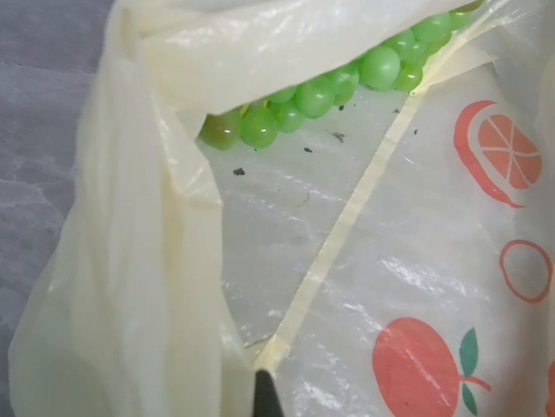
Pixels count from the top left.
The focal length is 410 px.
(1) How far is the spot at <484, 259> from the spot at <420, 60>?
A. 42 cm B. 21 cm C. 11 cm D. 6 cm
Solution: C.
(2) How far is the spot at <270, 326> from the spot at <377, 390>?
A. 43 cm B. 22 cm C. 6 cm D. 11 cm
Solution: C.
(3) How far is the spot at <28, 122> from the spot at <459, 184>?
A. 23 cm B. 41 cm C. 74 cm
Solution: A.
(4) From the camera, how far is the spot at <343, 194>?
A. 39 cm B. 22 cm
Solution: B.
(5) How far back from the lens is the spot at <377, 390>?
A. 19 cm B. 70 cm C. 37 cm D. 133 cm
Solution: A.
(6) Please verify whether the lens is less than 35 cm from the spot at <420, 60>.
A. Yes B. No
Solution: A.
(7) Which is the closer of the two, the spot at <28, 122> or the spot at <484, 259>?
A. the spot at <484, 259> B. the spot at <28, 122>
Solution: B.
(8) The spot at <270, 326> or the spot at <459, 184>, which one's closer?
A. the spot at <459, 184> B. the spot at <270, 326>
Solution: B.
